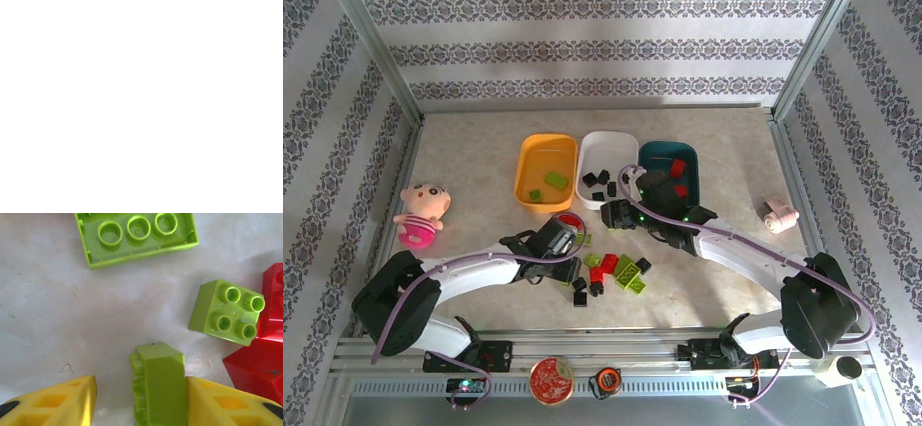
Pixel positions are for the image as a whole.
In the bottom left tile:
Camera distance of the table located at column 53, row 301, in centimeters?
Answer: 10.1 cm
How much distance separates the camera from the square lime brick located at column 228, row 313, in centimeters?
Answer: 9.7 cm
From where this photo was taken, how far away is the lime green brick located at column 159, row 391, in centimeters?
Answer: 8.2 cm
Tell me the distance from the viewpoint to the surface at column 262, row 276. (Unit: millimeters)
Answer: 122 mm
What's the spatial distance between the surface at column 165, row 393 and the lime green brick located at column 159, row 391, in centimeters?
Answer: 0.3 cm
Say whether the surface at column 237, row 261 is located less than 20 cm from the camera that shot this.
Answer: yes
